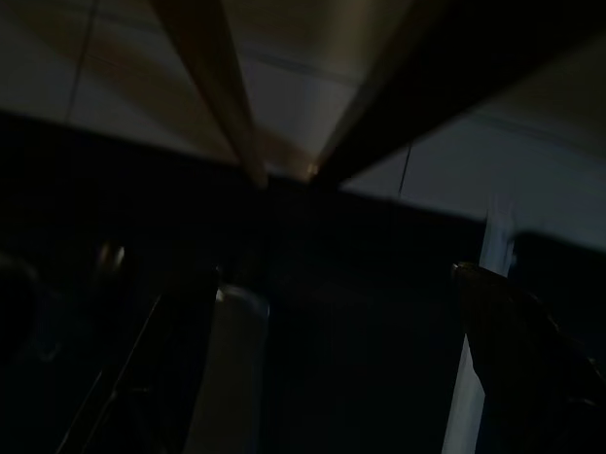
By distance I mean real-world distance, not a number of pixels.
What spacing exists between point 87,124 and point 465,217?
0.683 meters

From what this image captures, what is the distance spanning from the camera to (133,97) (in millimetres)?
669

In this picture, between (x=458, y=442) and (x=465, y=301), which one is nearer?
(x=465, y=301)

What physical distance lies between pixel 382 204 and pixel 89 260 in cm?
51.1

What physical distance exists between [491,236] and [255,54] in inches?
21.20

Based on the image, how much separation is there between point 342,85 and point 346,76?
18mm

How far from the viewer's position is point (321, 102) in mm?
696

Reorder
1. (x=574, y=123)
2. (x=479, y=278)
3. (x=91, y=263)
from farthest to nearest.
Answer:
(x=574, y=123)
(x=91, y=263)
(x=479, y=278)

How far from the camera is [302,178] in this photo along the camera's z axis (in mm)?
690

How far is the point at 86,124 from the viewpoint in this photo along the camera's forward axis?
0.663 meters

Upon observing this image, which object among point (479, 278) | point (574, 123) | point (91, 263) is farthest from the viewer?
point (574, 123)

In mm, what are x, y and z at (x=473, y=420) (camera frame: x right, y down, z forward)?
(311, 353, 721)

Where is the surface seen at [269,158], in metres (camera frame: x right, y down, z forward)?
(-0.058, -0.119, 0.684)

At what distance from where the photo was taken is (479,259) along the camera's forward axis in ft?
2.366

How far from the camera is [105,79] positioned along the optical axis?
666 mm

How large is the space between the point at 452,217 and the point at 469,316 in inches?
25.82

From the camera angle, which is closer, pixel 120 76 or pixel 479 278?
pixel 479 278

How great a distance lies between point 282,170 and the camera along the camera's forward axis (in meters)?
0.686

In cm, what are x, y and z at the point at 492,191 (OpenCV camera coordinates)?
(35.1, -6.7, 72.4)

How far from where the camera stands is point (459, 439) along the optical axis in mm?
721

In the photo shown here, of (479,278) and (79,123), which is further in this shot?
(79,123)

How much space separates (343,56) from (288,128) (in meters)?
0.168

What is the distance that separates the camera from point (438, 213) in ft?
2.338
